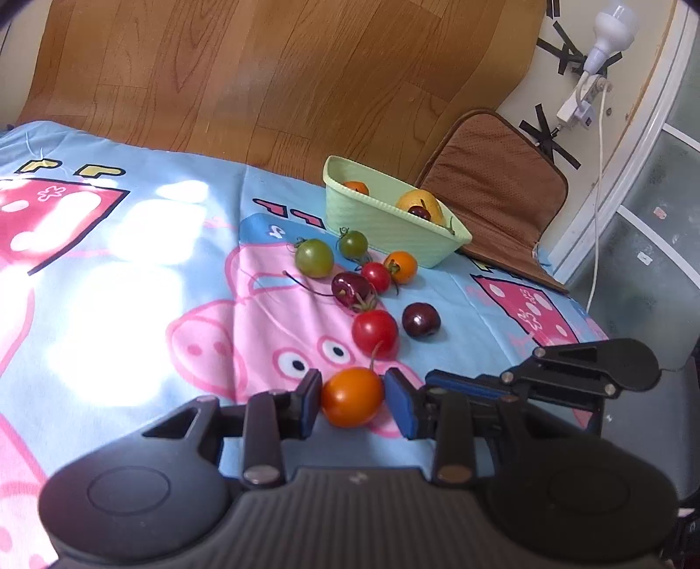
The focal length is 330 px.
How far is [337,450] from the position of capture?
0.145 meters

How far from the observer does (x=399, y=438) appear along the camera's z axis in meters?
0.167

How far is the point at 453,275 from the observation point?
370 mm

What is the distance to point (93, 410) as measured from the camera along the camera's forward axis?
10.0cm

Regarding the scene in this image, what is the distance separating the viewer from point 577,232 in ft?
2.261

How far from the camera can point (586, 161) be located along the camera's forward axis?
22.86 inches

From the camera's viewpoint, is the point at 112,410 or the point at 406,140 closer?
the point at 112,410

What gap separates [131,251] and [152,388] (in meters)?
0.110

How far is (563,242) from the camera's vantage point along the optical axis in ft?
2.373

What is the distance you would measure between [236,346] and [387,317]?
9.4 cm

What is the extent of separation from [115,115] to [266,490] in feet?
1.673

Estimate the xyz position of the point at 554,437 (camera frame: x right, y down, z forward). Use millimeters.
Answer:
(53, 37, 72)

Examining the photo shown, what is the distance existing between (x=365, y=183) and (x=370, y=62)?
0.183m

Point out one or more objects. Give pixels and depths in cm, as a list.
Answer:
- brown cushion (499, 188): 56.0 cm
- orange tomato (352, 396): 13.8 cm
- wooden-patterned sheet (285, 75): 35.9 cm
- pale green basket (385, 228): 31.5 cm
- small red tomato (376, 277): 25.8 cm

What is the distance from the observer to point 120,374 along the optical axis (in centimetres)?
11.9

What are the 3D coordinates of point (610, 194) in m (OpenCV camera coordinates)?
(0.625, -0.266, 0.600)

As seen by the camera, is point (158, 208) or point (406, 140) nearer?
point (158, 208)

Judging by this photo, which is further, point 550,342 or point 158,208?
point 550,342
